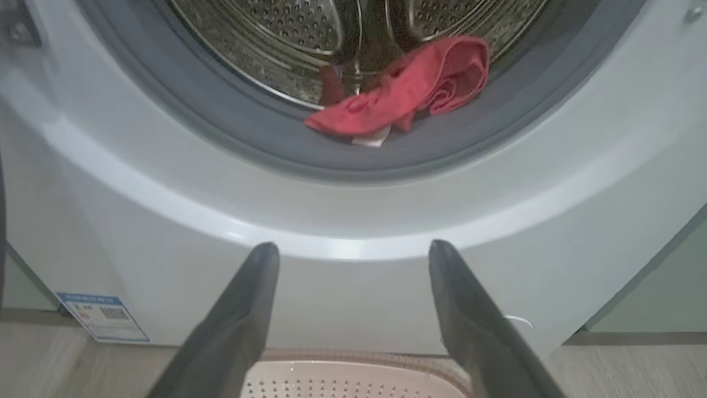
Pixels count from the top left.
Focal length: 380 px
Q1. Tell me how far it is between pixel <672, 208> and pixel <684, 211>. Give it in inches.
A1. 0.6

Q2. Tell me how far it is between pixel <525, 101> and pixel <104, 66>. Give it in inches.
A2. 11.5

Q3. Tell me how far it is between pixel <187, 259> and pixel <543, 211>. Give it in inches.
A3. 13.1

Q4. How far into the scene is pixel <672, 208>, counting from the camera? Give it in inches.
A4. 12.5

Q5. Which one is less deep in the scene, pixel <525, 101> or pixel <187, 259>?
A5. pixel <525, 101>

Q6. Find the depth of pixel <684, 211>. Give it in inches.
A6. 12.6

